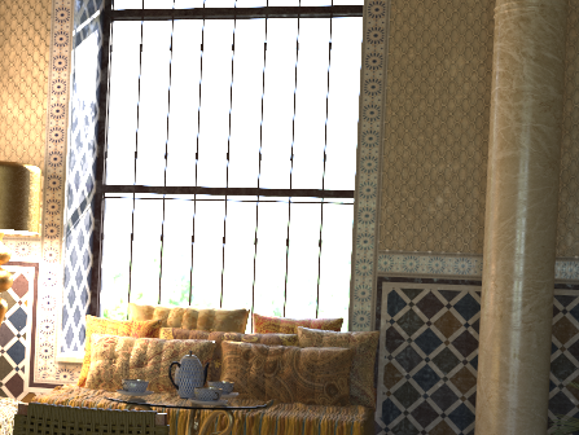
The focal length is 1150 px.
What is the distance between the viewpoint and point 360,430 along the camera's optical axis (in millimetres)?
9239

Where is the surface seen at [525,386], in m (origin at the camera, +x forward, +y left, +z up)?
(9.49, -1.90, -1.38)

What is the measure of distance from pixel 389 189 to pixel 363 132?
0.58 m

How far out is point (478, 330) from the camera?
34.4ft

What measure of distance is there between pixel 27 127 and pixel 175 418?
355cm

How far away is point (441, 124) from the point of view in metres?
10.7

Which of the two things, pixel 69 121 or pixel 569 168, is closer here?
pixel 569 168

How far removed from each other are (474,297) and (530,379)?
1204mm

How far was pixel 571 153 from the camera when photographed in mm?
10499

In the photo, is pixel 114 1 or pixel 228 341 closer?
pixel 228 341

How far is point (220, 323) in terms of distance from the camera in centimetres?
1055

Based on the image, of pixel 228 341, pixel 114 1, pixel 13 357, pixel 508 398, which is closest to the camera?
pixel 508 398

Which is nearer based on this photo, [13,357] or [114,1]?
[13,357]

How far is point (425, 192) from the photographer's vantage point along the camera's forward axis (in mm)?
10647

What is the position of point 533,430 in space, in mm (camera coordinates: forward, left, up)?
(9489, -1964, -1735)

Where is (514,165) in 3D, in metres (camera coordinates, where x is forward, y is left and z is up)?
(9.65, -1.81, 0.41)

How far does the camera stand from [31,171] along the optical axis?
10.3 m

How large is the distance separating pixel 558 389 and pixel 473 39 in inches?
126

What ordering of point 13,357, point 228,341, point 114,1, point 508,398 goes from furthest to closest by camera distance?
point 114,1, point 13,357, point 228,341, point 508,398

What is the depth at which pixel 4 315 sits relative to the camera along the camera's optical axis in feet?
33.9

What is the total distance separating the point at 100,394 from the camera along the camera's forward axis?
393 inches

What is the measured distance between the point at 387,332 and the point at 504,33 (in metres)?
2.80

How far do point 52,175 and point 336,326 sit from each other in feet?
10.4
